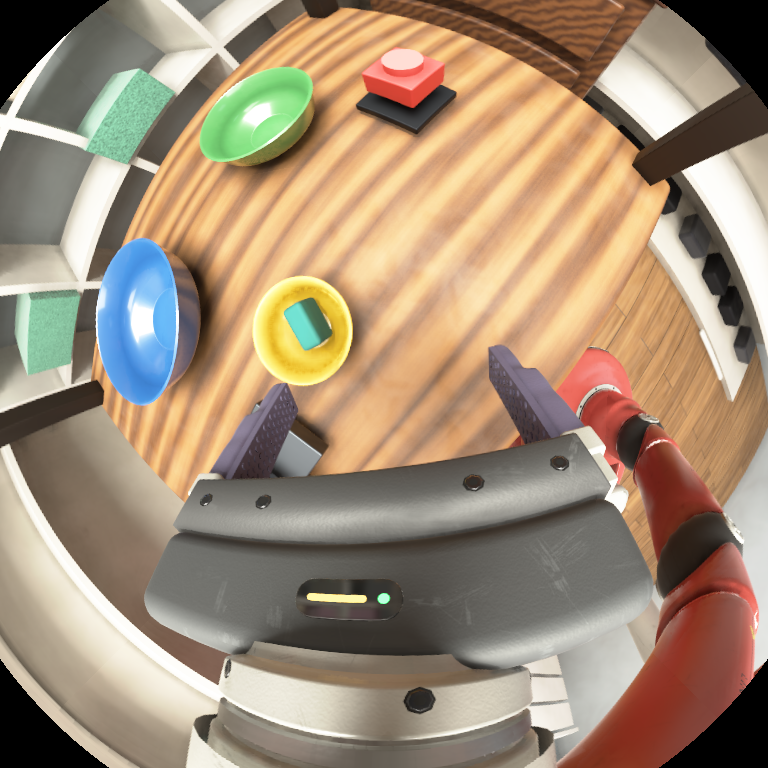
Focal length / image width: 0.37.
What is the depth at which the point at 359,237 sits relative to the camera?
23.6 centimetres

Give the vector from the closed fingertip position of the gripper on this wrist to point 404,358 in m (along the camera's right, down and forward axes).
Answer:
(0.017, -0.021, 0.105)

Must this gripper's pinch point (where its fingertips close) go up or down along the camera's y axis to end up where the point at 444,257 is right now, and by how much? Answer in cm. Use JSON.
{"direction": "up", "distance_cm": 11.0}

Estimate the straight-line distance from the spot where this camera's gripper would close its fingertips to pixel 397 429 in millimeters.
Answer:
130

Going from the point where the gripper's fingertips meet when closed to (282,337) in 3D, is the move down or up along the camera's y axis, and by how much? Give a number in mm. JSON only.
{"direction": "up", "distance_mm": 41}

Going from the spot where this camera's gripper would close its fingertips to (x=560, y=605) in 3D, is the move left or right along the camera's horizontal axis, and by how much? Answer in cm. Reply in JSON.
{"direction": "right", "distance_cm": 2.6}

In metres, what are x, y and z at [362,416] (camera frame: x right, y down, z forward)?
(-0.021, 0.032, 0.275)

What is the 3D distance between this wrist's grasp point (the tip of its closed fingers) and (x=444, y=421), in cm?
13.2

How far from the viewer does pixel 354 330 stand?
10.12 inches

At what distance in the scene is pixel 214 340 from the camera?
278 millimetres

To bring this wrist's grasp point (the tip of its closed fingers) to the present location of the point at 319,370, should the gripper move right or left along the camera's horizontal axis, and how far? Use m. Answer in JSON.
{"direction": "left", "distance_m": 0.058}

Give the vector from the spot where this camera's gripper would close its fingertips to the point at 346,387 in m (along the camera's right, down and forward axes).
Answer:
(-0.038, 0.005, 0.118)

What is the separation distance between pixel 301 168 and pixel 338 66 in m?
0.17

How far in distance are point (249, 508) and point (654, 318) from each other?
154.4cm

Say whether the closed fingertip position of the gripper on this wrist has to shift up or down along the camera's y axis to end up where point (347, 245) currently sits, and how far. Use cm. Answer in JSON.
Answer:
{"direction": "up", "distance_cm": 12.5}

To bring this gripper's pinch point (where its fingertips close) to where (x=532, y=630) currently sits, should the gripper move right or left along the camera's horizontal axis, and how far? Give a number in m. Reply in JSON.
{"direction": "right", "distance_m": 0.020}

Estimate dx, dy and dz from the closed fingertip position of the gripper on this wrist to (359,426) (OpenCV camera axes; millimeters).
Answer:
(-26, 44, 126)

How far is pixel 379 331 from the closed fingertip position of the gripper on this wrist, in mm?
112

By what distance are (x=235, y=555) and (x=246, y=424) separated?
0.08 meters

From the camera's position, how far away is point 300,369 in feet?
0.81
